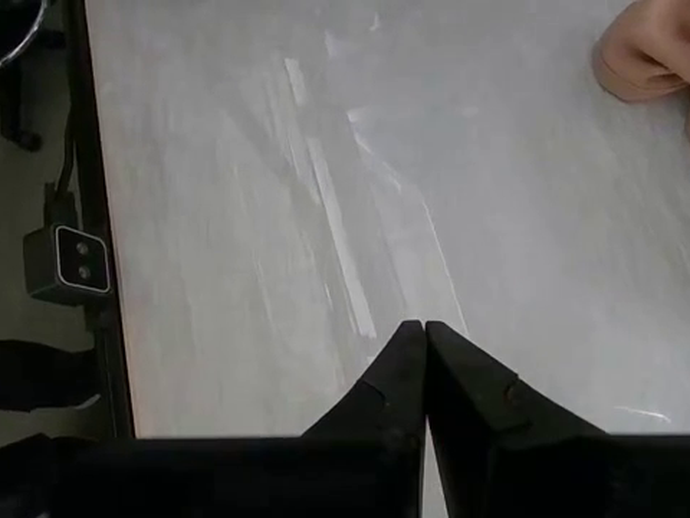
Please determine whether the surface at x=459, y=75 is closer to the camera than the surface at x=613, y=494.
nope
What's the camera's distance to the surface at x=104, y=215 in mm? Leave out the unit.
382
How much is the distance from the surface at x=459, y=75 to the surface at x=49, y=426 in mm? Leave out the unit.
1348
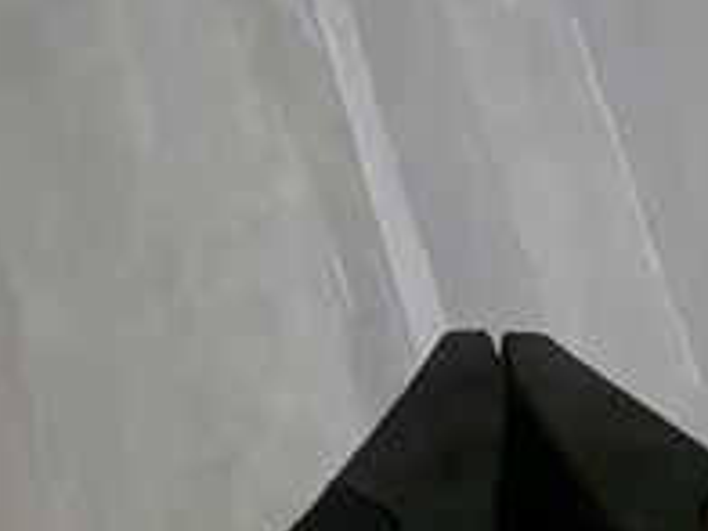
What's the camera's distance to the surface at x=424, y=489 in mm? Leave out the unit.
74
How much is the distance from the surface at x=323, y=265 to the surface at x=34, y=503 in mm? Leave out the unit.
106
